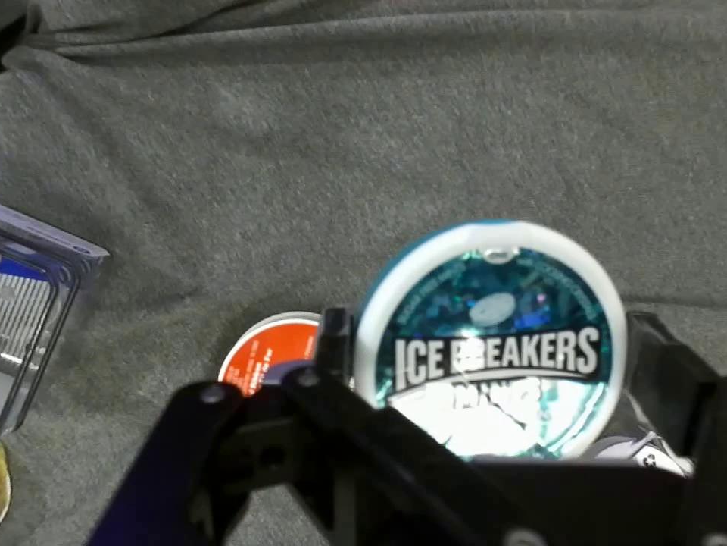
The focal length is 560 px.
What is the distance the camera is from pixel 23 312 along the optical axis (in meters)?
0.314

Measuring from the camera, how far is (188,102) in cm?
35.4

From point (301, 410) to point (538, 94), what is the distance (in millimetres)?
318

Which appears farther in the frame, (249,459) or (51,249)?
(51,249)

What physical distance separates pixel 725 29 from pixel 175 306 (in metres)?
0.408

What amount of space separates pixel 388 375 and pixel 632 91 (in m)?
0.316

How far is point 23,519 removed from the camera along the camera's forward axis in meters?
0.393

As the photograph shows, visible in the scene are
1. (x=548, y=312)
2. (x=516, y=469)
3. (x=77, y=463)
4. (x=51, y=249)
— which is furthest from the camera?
(x=77, y=463)

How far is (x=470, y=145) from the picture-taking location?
36.8cm

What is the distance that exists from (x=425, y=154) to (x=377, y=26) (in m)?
0.084

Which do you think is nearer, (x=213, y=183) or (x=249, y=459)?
(x=249, y=459)

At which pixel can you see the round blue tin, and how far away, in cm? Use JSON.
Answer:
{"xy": [492, 307], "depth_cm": 15.2}

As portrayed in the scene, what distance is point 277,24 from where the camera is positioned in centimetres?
34.7

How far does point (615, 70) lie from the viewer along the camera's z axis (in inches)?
14.30

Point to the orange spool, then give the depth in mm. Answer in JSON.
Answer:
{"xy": [260, 354], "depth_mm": 359}

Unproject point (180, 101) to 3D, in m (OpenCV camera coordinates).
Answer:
(-0.114, -0.107, 0.353)

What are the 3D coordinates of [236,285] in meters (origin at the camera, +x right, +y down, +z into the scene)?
(-0.084, 0.008, 0.375)

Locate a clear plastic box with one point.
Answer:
(45, 342)

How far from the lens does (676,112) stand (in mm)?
371

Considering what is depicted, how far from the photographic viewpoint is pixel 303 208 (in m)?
0.370
